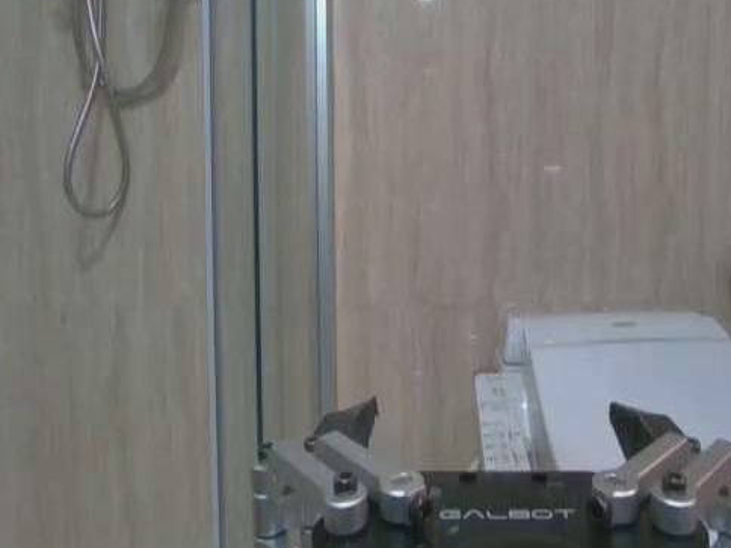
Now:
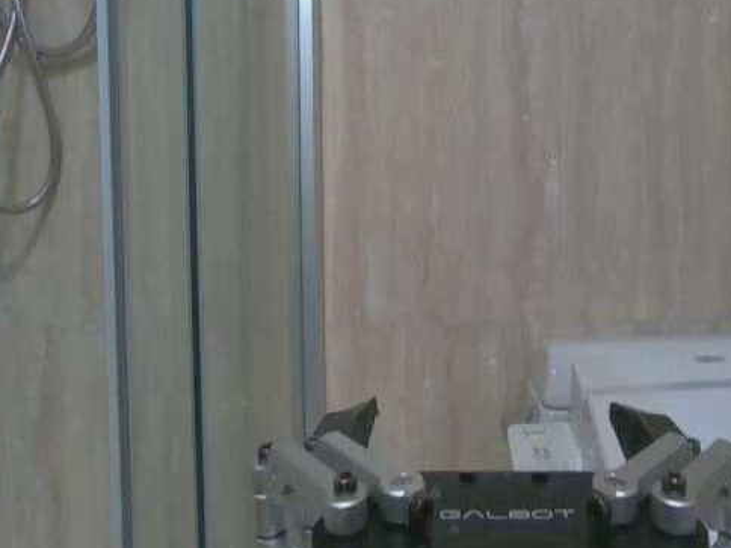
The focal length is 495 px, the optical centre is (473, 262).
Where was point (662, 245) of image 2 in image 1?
[602, 242]
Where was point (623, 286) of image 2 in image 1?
[571, 274]
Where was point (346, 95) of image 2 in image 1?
[352, 124]
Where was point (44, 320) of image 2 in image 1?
[115, 301]
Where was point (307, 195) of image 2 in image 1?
[323, 203]
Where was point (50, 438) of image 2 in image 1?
[120, 393]
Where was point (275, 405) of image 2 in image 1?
[300, 363]
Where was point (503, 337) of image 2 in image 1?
[476, 314]
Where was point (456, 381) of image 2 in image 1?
[439, 348]
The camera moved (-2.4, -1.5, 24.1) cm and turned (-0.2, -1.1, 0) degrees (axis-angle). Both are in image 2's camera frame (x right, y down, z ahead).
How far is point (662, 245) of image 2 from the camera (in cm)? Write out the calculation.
Match in image 1: (602, 242)
Lens distortion: small
With the camera's turn undone = (602, 242) rotated by (0.2, 1.1, 0) degrees = (612, 240)
Shift in x = 612 − 662 = -50 px
Pixels from centre = 612 − 473 = 139 px
Depth = (focal length × move right − pixels from centre × move ahead) / shift = (495 × (-2.4) − 139 × 24.1) / (-50) = (-1188 − 3349.9) / (-50) = -4537.9 / (-50) = 90.8 cm
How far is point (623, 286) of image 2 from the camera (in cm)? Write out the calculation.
Match in image 1: (571, 274)
Lens distortion: small
With the camera's turn undone = (571, 274) rotated by (0.2, 1.1, 0) degrees = (581, 272)
Shift in x = 581 − 623 = -42 px
Pixels from centre = 581 − 473 = 108 px
Depth = (focal length × move right − pixels from centre × move ahead) / shift = (495 × (-2.4) − 108 × 24.1) / (-42) = (-1188 − 2602.8) / (-42) = -3790.8 / (-42) = 90.3 cm
